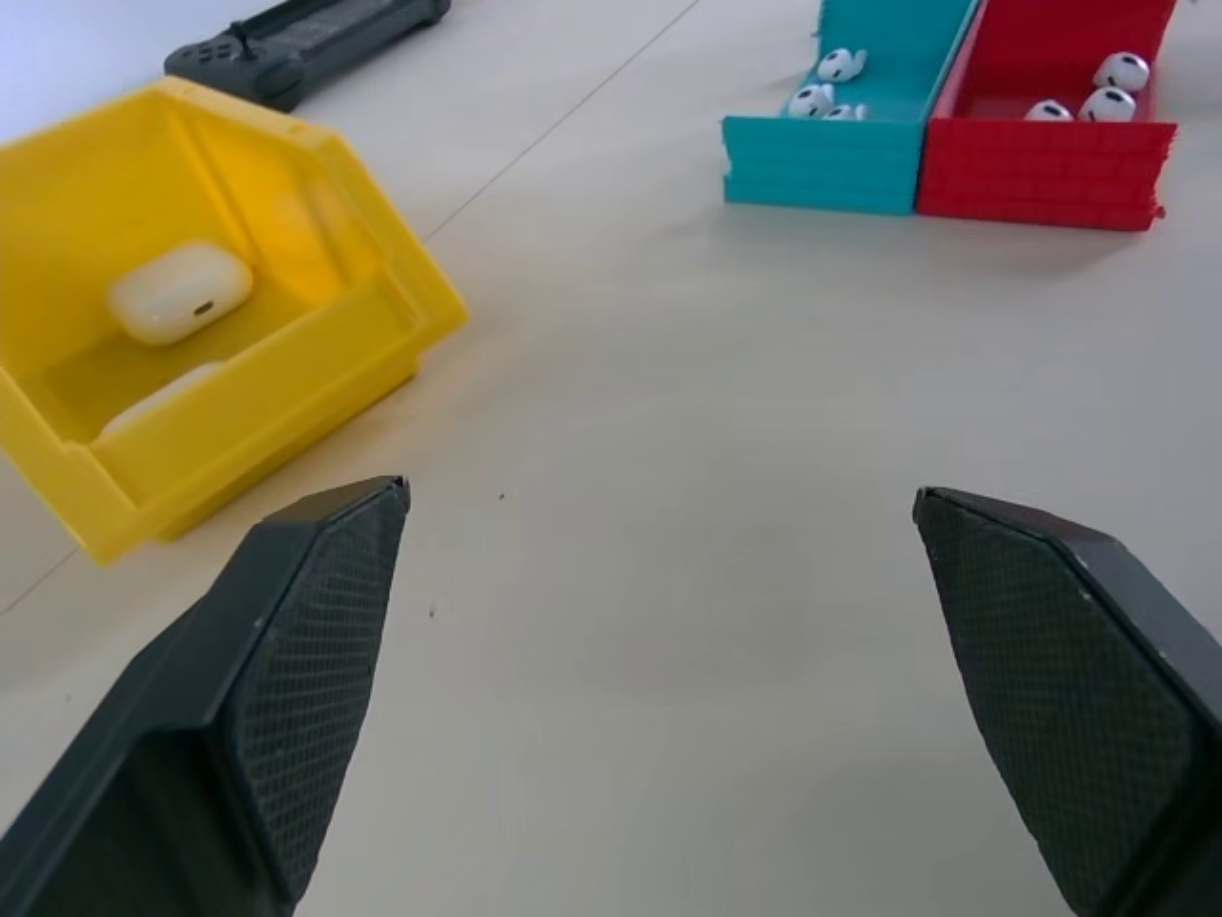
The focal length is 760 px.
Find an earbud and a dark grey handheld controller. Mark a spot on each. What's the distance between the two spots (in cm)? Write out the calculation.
Earbud: at (176, 295), depth ≈ 29.6 cm
Dark grey handheld controller: at (277, 56), depth ≈ 50.9 cm
Difference across the image ≈ 22.0 cm
Depth difference = 50.9 − 29.6 = 21.3 cm
Distance = √(difference across the image² + depth difference²) = √(22.0² + 21.3²) = 30.6 cm
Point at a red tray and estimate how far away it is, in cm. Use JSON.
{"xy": [995, 163], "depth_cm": 26.1}
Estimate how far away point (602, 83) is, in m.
0.461
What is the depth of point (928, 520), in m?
0.100
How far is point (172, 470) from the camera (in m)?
0.201
